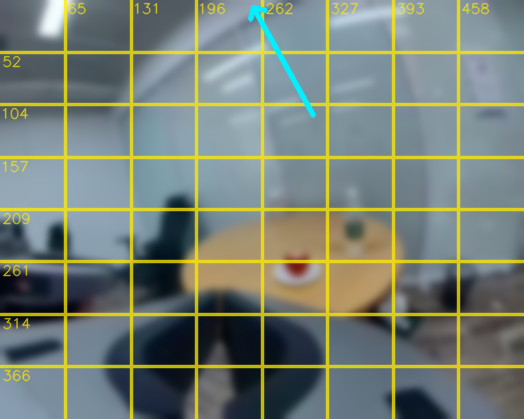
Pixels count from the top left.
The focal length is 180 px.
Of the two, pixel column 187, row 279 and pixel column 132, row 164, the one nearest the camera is pixel column 187, row 279.
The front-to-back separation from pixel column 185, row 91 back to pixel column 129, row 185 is 0.7 metres.
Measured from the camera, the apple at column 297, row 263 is 0.5 metres away.
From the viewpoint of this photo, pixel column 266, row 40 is 1.1 metres away.
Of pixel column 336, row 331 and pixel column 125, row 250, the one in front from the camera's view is pixel column 336, row 331.
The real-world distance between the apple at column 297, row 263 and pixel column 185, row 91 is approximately 1.8 metres.
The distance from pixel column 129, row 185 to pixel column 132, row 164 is 0.3 metres.
